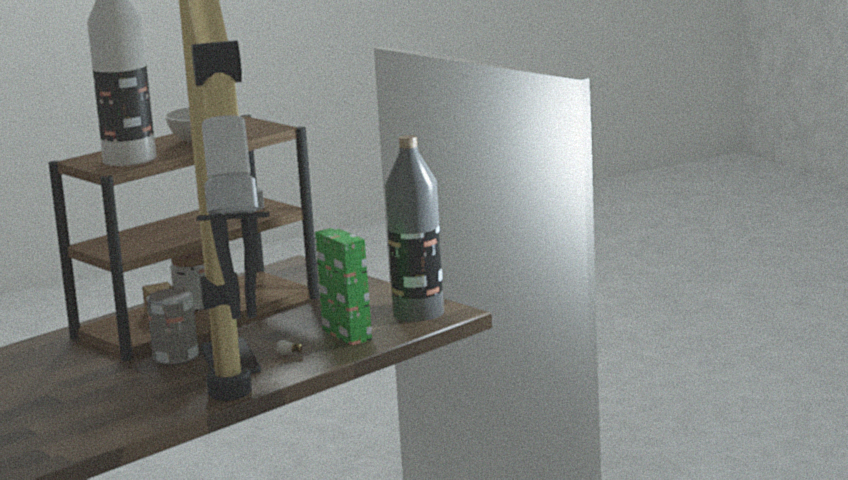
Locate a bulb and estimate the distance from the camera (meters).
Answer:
[287,347], 2.888 meters

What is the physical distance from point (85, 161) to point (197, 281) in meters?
0.29

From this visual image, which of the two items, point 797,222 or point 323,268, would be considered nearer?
point 323,268

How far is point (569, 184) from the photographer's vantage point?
10.352ft

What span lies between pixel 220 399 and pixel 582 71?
13.417ft

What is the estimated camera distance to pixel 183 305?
9.384ft

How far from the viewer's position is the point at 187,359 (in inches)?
113.59

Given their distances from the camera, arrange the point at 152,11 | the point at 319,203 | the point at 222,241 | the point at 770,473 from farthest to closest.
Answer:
1. the point at 319,203
2. the point at 152,11
3. the point at 770,473
4. the point at 222,241

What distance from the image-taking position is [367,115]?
6.27 m

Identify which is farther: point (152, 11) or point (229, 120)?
point (152, 11)

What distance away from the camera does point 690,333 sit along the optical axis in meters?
5.12

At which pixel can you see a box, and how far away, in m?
(343, 285), 2.904 m

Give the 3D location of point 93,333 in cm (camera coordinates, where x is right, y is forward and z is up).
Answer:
(-55.7, 300.2, -15.8)

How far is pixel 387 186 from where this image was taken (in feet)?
9.75

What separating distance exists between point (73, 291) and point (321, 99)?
3.23 m

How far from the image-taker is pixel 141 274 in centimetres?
595.3

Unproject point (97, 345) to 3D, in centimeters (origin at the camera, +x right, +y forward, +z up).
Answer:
(-54.8, 298.9, -17.7)

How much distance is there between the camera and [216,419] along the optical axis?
2.68 meters

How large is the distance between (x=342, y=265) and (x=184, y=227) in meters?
0.33
